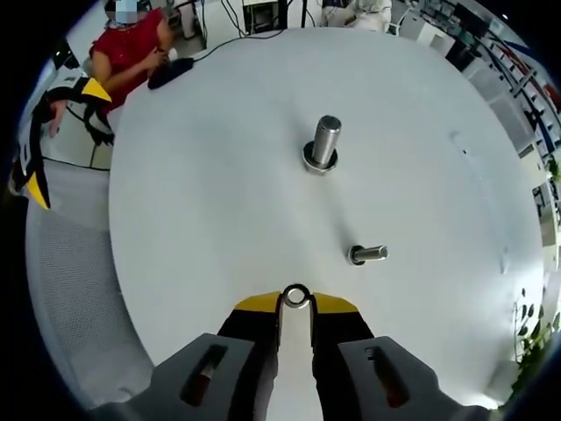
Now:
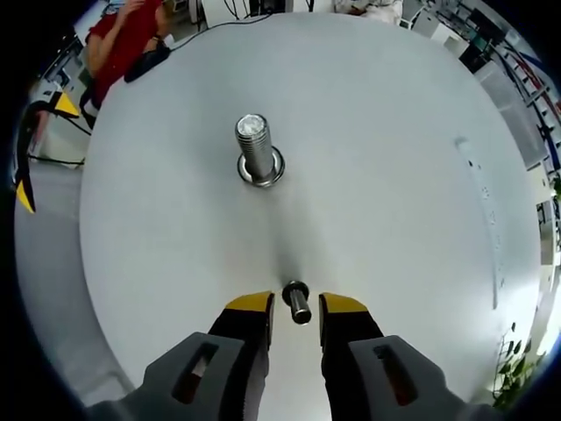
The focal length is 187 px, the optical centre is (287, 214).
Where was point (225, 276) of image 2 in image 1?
[296, 248]
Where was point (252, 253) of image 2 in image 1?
[318, 225]
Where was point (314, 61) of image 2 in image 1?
[334, 75]
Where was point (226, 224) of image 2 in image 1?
[293, 204]
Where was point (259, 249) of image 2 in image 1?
[323, 222]
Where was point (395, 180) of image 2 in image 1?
[410, 166]
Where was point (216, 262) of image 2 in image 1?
[287, 237]
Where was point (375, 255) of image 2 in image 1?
[406, 222]
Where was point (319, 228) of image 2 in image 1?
[365, 203]
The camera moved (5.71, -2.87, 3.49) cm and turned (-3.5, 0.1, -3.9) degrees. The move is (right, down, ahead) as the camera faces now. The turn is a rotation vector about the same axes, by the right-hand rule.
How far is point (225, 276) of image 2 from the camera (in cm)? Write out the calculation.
Same point in image 1: (296, 248)
Lens distortion: too large to triangulate
Depth by eye ≈ 14.1 cm
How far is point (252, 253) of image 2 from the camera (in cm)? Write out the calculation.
Same point in image 1: (318, 225)
Lens distortion: small
Corrected for the turn = (318, 225) rotated by (3.5, -0.1, 3.9) degrees = (317, 216)
Shift in x = 317 - 252 = 65 px
Pixels from centre = 317 - 287 = 30 px
Depth = (focal length × move right - pixels from centre × move ahead) / shift = (187 × 5.71 - 30 × 3.49) / 65 = (1067.77 - 104.7) / 65 = 963.07 / 65 = 14.8 cm
